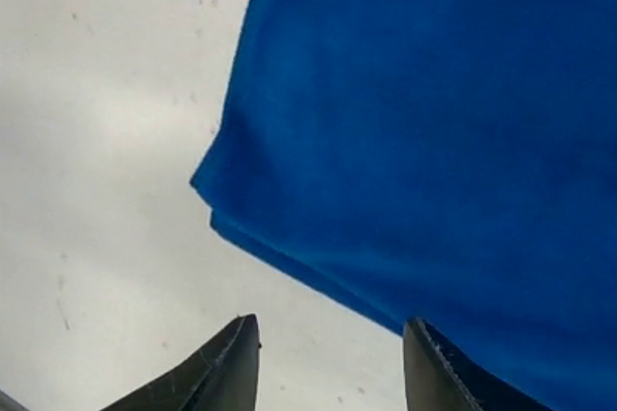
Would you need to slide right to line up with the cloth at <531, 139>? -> yes
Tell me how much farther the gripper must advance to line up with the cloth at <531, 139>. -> Close to 3.5 inches.
